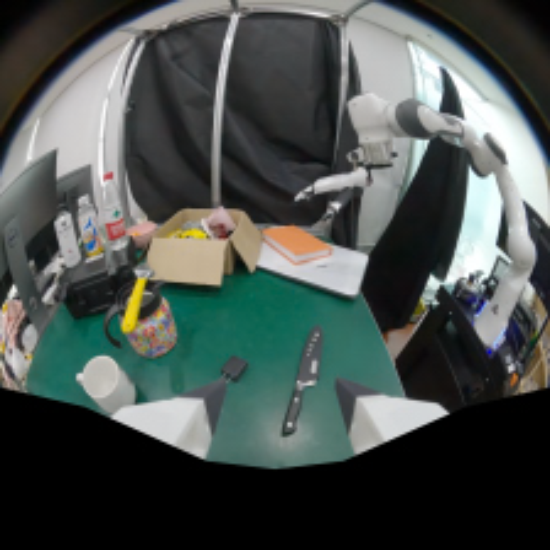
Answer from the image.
Input: The spot at column 119, row 146 or the spot at column 367, row 332, which one's closer?
Output: spot at column 367, row 332
Input: is the spot at column 359, row 371 closer than 50 cm to the camera
True or false?
Output: True.
Input: Between the spot at column 408, row 254 and the spot at column 300, row 293, which is further from where the shot was taken?
Output: spot at column 408, row 254
Input: How far away from the viewer does the spot at column 359, row 114 sit, in cm?
Output: 34.2
Input: What is the distance between the camera and the spot at column 354, row 241, in cm?
Output: 87.9
Input: how far the spot at column 354, row 241 from the spot at column 359, row 371
Answer in cm.
Output: 62.9
